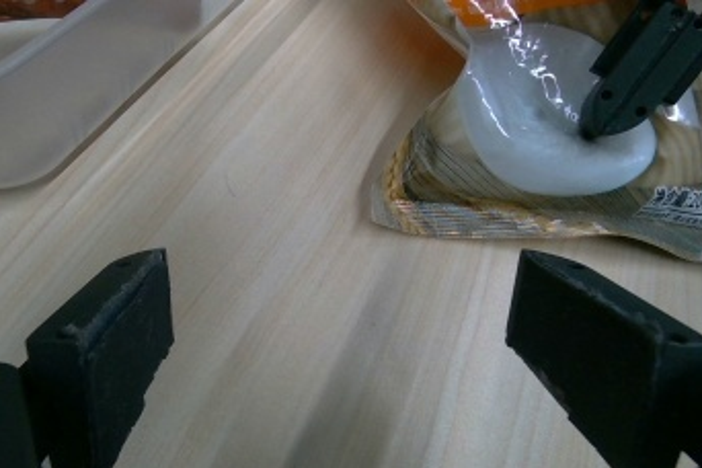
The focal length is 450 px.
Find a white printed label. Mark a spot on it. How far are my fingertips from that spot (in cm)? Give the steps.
Where the fingertips would meet: pixel (339, 276), depth ≈ 11.4 cm
White printed label: pixel (680, 206), depth ≈ 16.1 cm
Forward = object depth − fingertip depth = 16.1 − 11.4 = 4.7 cm
Right of the fingertips ≈ 12.8 cm
Down from the fingertips ≈ -2.2 cm
Total distance = √(forward² + right² + down²) = √(4.7² + 12.8² + (-2.2)²) = 13.8 cm
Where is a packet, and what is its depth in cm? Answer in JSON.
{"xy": [444, 196], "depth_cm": 16.0}
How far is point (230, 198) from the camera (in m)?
0.161
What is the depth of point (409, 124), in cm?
18.9
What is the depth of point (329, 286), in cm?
14.9
